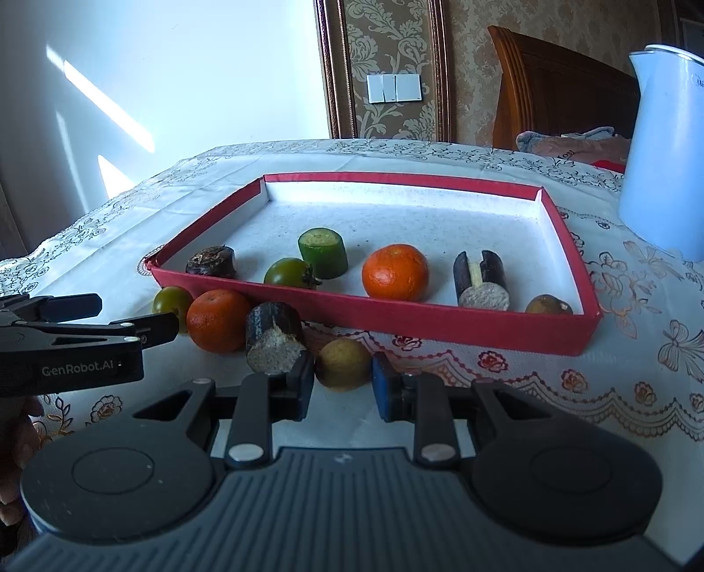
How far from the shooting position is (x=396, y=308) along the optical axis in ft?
0.57

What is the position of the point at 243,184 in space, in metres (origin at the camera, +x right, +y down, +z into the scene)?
(-0.149, -0.144, 0.472)

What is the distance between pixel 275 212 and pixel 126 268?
18.1 centimetres

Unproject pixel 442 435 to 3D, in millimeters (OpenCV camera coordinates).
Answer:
(21, 33, 62)

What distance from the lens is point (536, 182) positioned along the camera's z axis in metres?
0.38

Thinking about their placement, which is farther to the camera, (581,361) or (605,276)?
(605,276)

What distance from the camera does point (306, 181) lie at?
36.0 centimetres

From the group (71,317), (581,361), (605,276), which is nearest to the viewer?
(581,361)

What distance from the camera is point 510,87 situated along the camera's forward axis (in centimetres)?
89.9

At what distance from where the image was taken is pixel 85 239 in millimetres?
408

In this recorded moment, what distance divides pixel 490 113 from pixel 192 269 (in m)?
1.22

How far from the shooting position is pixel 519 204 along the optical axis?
29.0cm

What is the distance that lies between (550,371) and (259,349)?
0.523ft

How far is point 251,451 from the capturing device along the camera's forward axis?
5.7 cm

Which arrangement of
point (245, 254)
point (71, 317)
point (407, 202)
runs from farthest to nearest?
1. point (407, 202)
2. point (245, 254)
3. point (71, 317)

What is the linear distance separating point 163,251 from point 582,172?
61.4cm

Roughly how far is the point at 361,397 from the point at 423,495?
11.9 centimetres

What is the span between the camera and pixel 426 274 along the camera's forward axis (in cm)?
20.0

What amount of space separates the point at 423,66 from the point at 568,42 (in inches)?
34.73

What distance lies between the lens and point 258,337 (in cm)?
16.0

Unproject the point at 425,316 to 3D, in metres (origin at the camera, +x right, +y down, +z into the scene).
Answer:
(0.045, 0.020, 0.171)

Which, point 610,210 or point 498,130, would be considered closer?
point 610,210
